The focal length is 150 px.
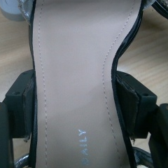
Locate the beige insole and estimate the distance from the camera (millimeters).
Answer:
(75, 70), 94 millimeters

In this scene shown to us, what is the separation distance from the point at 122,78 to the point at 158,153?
44 mm

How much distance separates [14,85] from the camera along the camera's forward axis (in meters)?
0.08

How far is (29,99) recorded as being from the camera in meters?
0.08

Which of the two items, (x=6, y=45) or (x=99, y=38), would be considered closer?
(x=99, y=38)

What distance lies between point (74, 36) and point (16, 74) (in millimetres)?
99

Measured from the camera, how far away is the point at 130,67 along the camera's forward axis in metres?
0.21

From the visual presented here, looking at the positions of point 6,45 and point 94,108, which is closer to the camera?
point 94,108

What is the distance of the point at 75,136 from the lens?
0.268 ft

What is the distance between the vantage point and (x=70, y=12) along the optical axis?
10.2 cm

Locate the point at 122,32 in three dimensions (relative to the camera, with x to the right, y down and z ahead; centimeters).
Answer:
(2.4, -3.3, 10.0)

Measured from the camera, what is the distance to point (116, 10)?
0.10 meters

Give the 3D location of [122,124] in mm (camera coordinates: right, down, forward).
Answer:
(20, 22, 86)

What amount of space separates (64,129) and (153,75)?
0.17m

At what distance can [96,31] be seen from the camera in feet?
0.33

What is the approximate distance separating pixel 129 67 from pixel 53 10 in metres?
0.14

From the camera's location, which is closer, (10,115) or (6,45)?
(10,115)

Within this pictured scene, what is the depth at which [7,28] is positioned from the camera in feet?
0.59
